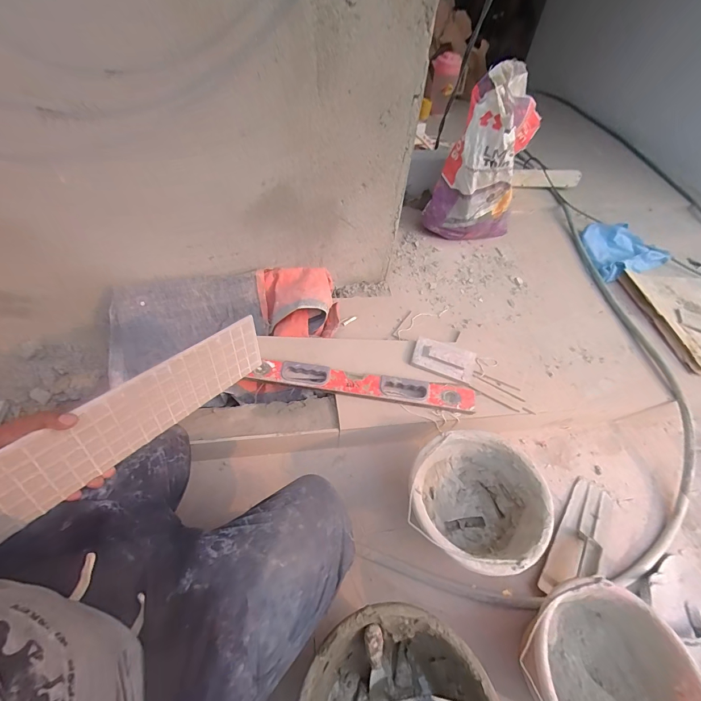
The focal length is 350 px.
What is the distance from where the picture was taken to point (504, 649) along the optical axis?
636 millimetres

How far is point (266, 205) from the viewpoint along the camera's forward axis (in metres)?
0.85

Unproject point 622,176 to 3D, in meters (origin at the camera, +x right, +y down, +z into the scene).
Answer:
(1.201, -0.767, 1.544)

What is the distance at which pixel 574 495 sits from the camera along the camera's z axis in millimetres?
797

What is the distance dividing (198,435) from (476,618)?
2.166 feet

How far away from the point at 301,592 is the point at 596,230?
4.885ft

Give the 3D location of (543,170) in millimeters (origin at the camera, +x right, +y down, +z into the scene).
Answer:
(805, -748, 1453)

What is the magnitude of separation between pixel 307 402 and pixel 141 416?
366mm

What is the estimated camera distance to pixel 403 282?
1.09m

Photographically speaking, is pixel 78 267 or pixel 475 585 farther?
pixel 78 267

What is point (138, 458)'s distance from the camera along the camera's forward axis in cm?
57.0

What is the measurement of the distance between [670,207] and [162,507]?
2018mm

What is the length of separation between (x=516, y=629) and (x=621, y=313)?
90.3 centimetres

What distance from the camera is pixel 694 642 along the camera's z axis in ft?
2.03

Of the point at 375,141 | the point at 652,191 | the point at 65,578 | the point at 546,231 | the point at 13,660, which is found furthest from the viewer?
the point at 652,191

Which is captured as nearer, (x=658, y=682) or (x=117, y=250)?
(x=658, y=682)

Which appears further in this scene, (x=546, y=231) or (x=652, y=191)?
(x=652, y=191)

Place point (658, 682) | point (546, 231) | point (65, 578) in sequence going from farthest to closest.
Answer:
point (546, 231) > point (658, 682) > point (65, 578)

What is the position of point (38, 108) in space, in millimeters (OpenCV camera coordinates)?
(-577, -448, 646)

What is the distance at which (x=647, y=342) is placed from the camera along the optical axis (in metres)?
0.98

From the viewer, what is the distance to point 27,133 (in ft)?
2.21

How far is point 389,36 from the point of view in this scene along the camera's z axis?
650 millimetres

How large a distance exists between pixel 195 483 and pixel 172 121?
76.2cm
